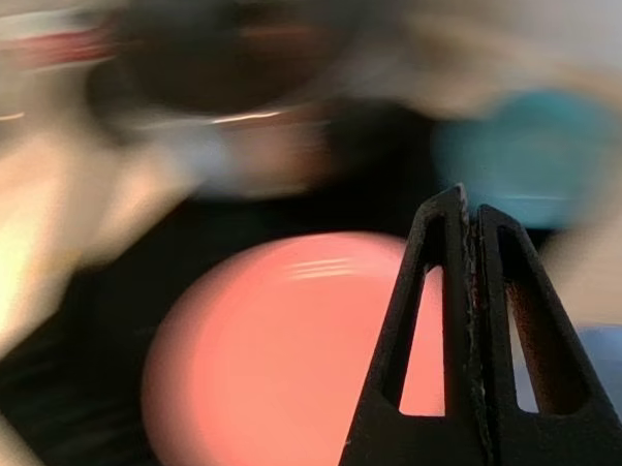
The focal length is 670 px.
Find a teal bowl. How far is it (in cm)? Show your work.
Location: (525, 152)
Edges: (477, 117), (598, 192)
Size in the image = sqrt((598 - 477)**2 + (192 - 117)**2) = 142 px
Physical size ~ 12.5 cm
Depth = focal length * physical size / size in the image = 670 * 12.5 / 142 = 59.0 cm
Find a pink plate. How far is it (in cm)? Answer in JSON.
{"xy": [274, 376], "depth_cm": 47.0}
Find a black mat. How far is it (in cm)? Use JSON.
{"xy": [67, 391], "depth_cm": 49.4}
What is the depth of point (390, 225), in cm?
53.8
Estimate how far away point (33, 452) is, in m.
0.47
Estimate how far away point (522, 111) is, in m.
0.58
